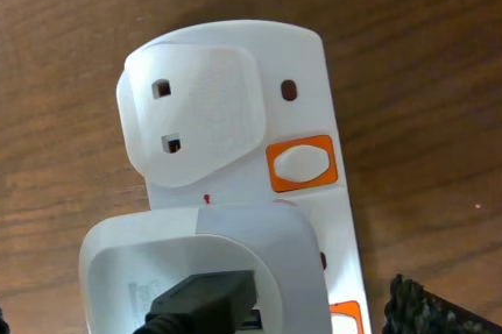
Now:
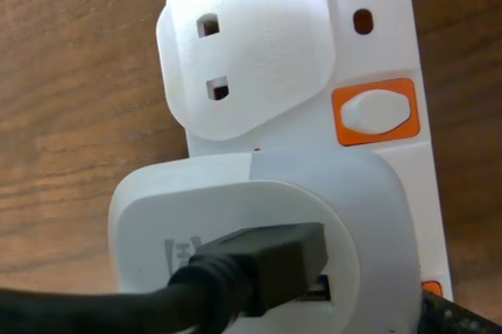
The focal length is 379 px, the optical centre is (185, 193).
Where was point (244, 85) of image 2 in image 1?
[193, 141]
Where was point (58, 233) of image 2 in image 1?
[30, 264]
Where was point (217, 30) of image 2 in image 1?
[169, 93]
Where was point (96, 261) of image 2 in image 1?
[66, 289]
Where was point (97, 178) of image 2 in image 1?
[66, 213]
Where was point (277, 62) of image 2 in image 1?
[220, 122]
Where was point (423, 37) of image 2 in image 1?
[342, 95]
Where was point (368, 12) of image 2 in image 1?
[293, 82]
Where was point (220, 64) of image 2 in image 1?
[173, 122]
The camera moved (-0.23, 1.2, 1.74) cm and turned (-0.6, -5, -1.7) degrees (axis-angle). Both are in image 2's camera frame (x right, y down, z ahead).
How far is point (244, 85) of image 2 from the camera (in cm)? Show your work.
Same point in image 1: (193, 141)
Lens distortion: small
Corrected for the turn = (193, 141) rotated by (0.6, 5, 1.7) degrees = (228, 137)
Parallax in y = 137 − 85 = 52 px
Pixels from centre = 137 − 193 = -56 px
Depth = (focal length × move down − pixels from centre × move ahead) / parallax = (379 × 1.2 − (-56) × 1.74) / 52 = (454.8 − (-97.44)) / 52 = 552.24 / 52 = 10.6 cm
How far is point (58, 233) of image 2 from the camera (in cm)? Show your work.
Same point in image 1: (30, 264)
Lens distortion: small
Corrected for the turn = (30, 264) rotated by (0.6, 5, 1.7) degrees = (66, 254)
Parallax in y = 254 − 233 = 21 px
Pixels from centre = 254 − 193 = 61 px
Depth = (focal length × move down − pixels from centre × move ahead) / parallax = (379 × 1.2 − 61 × 1.74) / 21 = (454.8 − 106.14) / 21 = 348.66 / 21 = 16.6 cm
